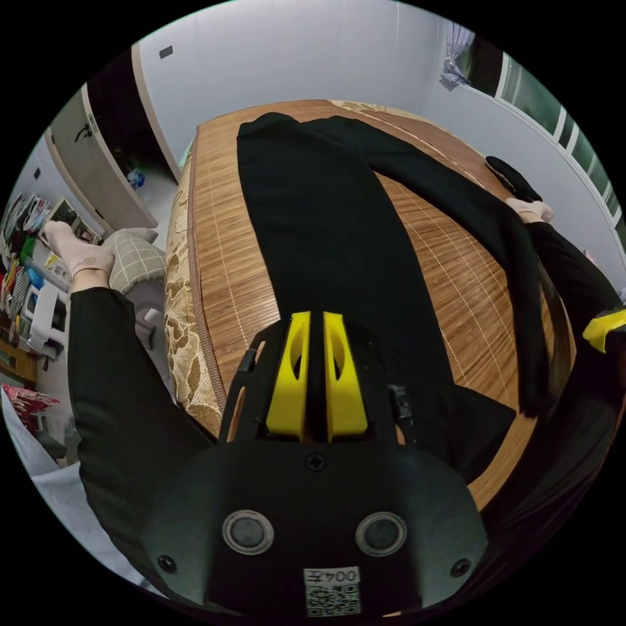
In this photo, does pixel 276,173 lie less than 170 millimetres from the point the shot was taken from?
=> no
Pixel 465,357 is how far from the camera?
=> 192 millimetres
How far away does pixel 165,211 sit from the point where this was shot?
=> 1141 millimetres
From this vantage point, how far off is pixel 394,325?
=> 207 millimetres
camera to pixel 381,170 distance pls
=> 316 millimetres
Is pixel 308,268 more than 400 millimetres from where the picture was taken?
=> no
